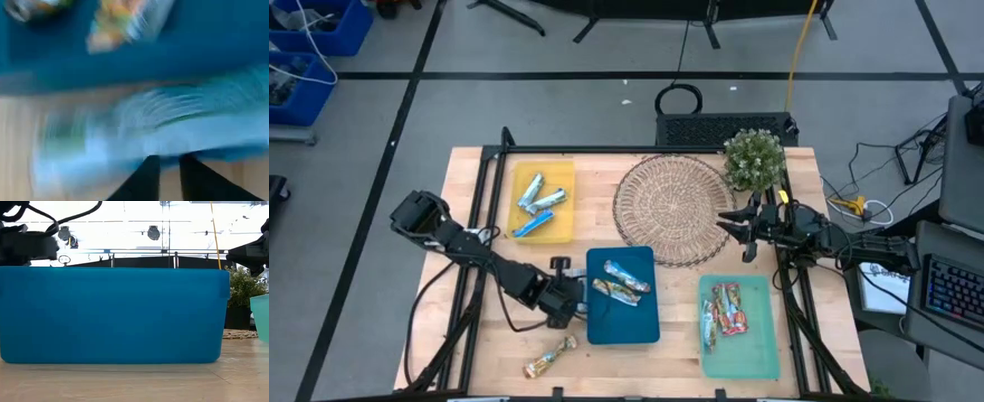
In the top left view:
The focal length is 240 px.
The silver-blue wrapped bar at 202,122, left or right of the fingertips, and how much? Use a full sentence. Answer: The left/right displacement of the silver-blue wrapped bar at 202,122 relative to the tool tip is 14 mm right.
